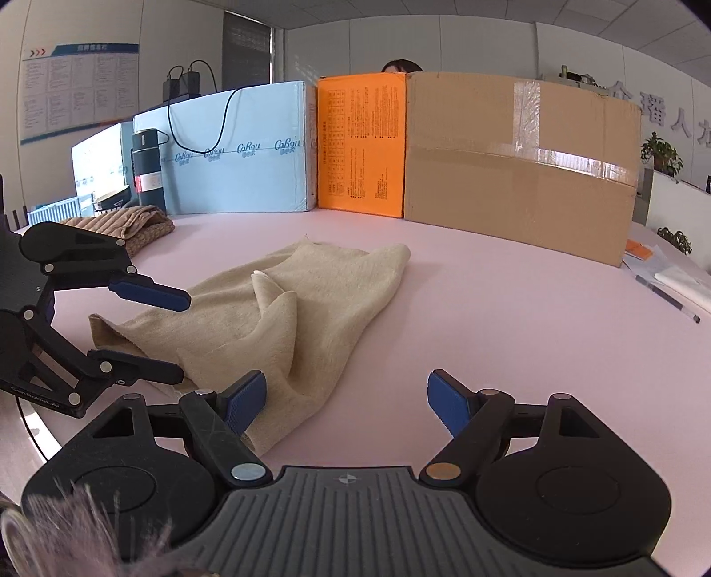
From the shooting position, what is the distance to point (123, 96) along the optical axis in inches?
80.79

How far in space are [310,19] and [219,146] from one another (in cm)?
439.3

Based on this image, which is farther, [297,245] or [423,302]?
[297,245]

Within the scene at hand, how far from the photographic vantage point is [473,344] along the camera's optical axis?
0.254 m

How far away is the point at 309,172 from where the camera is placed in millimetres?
668

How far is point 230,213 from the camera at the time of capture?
2.342 feet

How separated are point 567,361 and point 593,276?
10.37 inches

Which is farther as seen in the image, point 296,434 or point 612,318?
point 612,318

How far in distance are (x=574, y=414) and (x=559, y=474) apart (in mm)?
35

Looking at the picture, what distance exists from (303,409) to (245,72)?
4596 millimetres

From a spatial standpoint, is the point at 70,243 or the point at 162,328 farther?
the point at 162,328

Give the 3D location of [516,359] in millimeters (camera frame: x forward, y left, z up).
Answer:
(233, -136, -51)

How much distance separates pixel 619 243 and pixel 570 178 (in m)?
0.144

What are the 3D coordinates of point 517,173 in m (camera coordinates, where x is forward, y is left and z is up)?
(0.475, -0.290, 0.205)

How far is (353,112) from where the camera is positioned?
599mm

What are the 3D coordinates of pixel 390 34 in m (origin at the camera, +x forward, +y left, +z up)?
(3.351, -0.607, 3.467)

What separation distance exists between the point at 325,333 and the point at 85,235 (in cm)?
21.0

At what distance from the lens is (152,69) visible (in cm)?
222.3

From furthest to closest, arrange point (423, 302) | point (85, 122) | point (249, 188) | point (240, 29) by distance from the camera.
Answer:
point (240, 29) > point (85, 122) > point (249, 188) > point (423, 302)

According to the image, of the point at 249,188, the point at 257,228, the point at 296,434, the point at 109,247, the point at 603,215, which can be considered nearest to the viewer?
the point at 296,434

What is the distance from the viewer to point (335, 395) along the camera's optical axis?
0.674 ft

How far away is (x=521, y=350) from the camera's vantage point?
24.4 centimetres

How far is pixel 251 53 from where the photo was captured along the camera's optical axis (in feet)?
11.268
